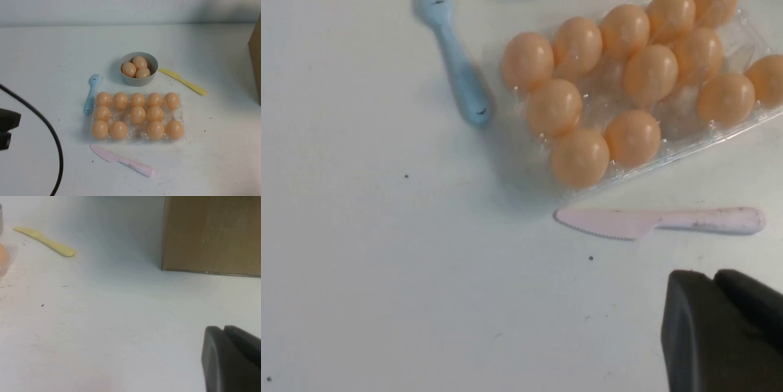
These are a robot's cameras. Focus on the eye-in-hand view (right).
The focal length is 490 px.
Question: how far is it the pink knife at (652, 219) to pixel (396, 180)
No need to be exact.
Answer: 21 cm

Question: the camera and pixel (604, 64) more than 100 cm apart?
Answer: no

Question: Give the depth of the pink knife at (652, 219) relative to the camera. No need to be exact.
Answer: 41 cm

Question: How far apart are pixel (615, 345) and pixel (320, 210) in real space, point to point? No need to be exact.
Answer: 25 cm

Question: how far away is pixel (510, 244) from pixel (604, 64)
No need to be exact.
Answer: 17 cm

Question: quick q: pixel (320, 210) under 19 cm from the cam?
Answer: no

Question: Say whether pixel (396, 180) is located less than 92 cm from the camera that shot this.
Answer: yes

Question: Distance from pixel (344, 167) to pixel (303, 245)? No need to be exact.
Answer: 7 cm

